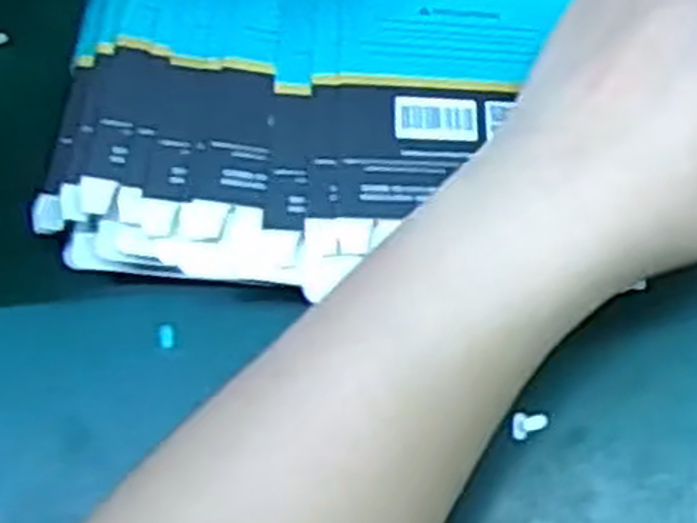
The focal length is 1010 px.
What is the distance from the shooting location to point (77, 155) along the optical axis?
317 mm

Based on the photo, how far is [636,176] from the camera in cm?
23.7

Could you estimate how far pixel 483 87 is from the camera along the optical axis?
0.313 metres

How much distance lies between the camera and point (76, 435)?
12.67 inches

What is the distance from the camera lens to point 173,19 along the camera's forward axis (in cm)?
32.7

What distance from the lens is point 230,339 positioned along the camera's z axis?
312 millimetres

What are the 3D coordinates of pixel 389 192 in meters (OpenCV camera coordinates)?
(0.013, -0.021, 0.301)

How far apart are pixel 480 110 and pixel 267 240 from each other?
0.076 metres

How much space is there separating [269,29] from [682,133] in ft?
0.468

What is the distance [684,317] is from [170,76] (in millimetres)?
172

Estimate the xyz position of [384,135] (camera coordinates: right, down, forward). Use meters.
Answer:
(0.012, -0.038, 0.307)

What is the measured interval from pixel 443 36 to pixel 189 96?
80mm

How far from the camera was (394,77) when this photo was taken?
1.024 ft

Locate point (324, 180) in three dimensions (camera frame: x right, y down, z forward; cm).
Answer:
(-0.6, -2.4, 30.4)

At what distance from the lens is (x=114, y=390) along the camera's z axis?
321 mm

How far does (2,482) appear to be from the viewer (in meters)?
0.323
